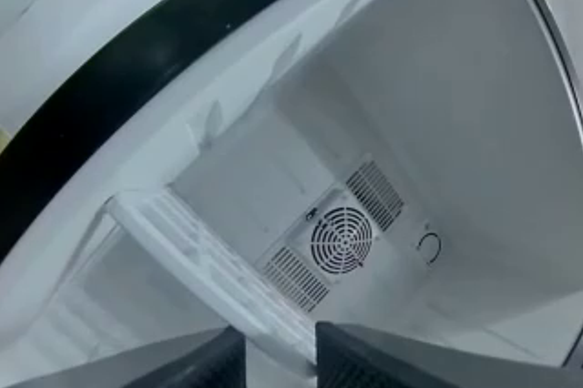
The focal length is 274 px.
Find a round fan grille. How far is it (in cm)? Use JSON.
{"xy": [337, 235], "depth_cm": 30.5}
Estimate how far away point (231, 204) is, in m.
0.28
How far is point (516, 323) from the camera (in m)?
0.23
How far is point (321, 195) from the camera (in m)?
0.30
